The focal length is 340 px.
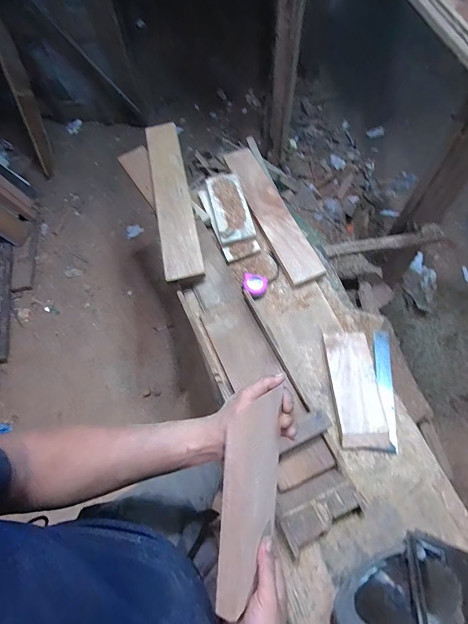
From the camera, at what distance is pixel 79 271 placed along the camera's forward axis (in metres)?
1.79

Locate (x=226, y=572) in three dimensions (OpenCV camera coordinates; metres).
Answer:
(-0.009, 0.299, 0.388)

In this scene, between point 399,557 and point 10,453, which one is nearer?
point 10,453

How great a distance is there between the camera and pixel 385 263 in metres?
1.50

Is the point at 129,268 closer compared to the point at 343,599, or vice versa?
the point at 343,599

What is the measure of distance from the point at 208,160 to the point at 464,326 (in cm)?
168.4

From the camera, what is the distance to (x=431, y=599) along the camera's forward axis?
0.51m

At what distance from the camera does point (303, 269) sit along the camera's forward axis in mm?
973

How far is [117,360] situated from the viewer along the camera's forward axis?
1.60 metres

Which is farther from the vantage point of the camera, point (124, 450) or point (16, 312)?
point (16, 312)

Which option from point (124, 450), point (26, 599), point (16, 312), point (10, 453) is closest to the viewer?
point (26, 599)

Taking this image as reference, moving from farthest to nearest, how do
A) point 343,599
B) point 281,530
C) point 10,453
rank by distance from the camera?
point 281,530
point 343,599
point 10,453

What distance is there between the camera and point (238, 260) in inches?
40.29

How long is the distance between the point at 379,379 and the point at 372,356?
0.06 metres

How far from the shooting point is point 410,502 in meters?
0.70

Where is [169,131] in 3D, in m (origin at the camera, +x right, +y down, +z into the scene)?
(-0.239, -0.663, 1.245)

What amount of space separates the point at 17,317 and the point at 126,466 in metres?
1.58

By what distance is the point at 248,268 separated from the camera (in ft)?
3.33

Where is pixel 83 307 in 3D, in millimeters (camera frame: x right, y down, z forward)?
(-760, -21, 1709)

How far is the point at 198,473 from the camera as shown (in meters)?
0.72

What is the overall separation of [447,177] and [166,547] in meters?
1.23

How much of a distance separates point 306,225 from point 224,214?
0.64 meters

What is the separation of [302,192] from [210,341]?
1.32 m
